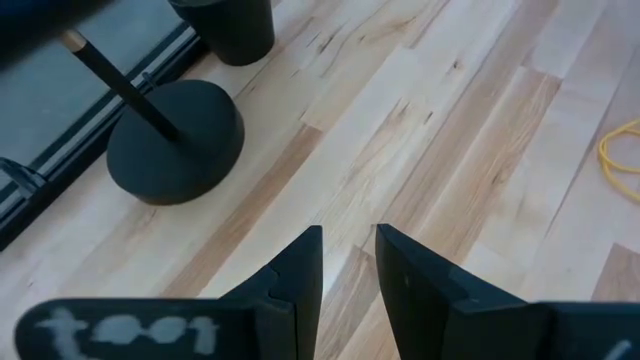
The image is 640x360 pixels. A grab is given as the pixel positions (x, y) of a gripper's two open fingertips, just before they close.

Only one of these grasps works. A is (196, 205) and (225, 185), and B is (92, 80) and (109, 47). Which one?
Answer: B

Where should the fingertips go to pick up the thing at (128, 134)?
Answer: [[77, 78], [116, 49]]

